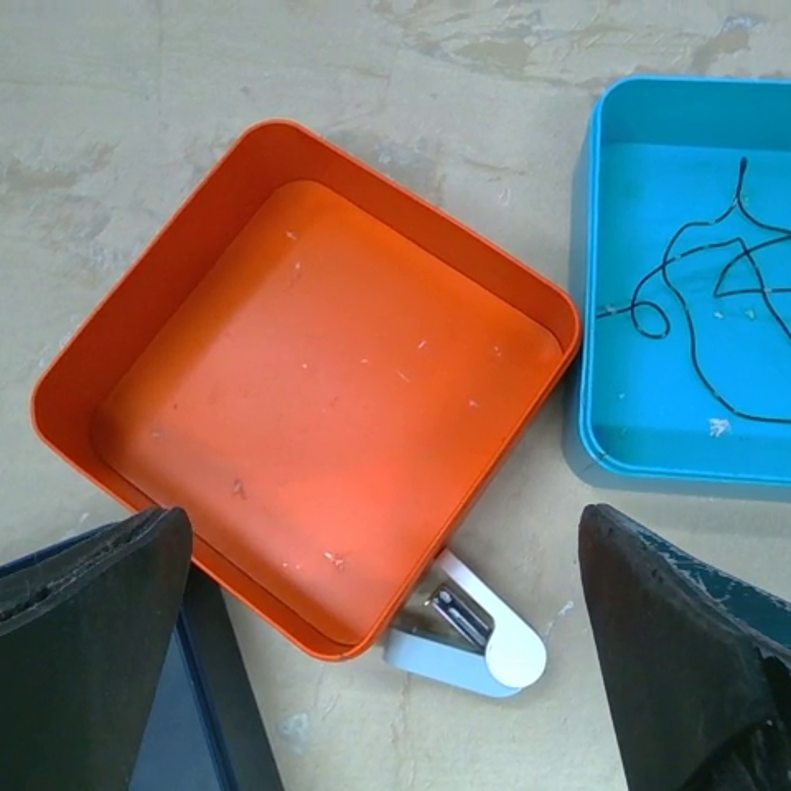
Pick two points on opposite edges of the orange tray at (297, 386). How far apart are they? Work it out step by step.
Actual size ≈ 19.0 cm
Edges: (144, 254), (471, 499)
Size in pixels = √((471 - 144)² + (499 - 254)²) = 409 px
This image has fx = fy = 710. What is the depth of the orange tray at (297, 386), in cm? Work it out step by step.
Depth = focal length · actual size / size in pixels = 710 · 19.0 / 409 = 33.0 cm
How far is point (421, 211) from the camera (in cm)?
32.4
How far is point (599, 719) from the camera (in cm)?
31.9
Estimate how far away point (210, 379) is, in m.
0.362
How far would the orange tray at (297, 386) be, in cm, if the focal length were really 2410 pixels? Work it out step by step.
Depth = focal length · actual size / size in pixels = 2410 · 19.0 / 409 = 112.0 cm
